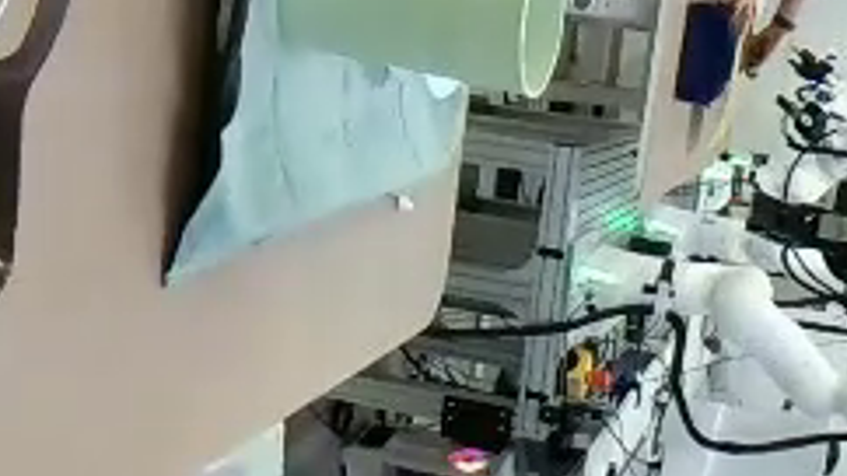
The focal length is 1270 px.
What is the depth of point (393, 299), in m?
1.060
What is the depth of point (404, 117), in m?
0.958
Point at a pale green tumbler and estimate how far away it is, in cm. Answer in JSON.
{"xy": [460, 12], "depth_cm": 69.4}
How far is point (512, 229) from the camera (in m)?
2.895
